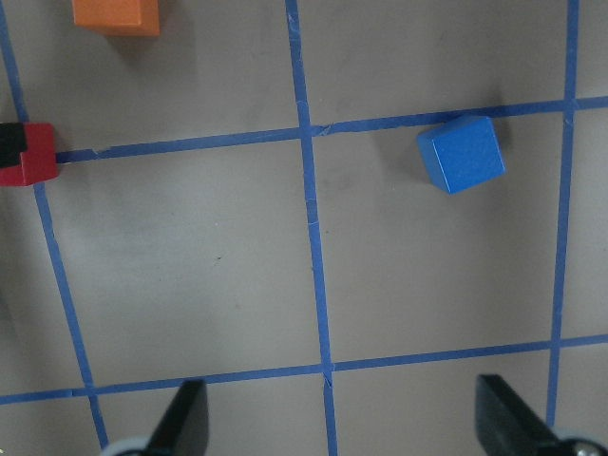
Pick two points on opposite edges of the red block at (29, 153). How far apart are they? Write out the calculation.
Actual size ~ 5.0 cm
Opposite edges: (29, 123), (29, 184)
Apparent size = 184 - 123 = 61 px
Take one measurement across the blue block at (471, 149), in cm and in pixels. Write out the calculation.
Actual size ~ 6.4 cm
Opposite edges: (425, 166), (497, 140)
Apparent size = sqrt((497 - 425)**2 + (166 - 140)**2) = 77 px
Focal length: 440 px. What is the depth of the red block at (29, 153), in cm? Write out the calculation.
Depth = focal length * actual size / apparent size = 440 * 5.0 / 61 = 36.1 cm
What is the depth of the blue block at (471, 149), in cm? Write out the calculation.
Depth = focal length * actual size / apparent size = 440 * 6.4 / 77 = 36.6 cm
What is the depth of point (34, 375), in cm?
45.5
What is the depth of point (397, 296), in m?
0.44
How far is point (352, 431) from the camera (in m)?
0.48
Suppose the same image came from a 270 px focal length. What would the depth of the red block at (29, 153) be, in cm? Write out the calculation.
Depth = focal length * actual size / apparent size = 270 * 5.0 / 61 = 22.1 cm
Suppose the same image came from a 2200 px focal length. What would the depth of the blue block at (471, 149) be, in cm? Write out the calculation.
Depth = focal length * actual size / apparent size = 2200 * 6.4 / 77 = 182.9 cm
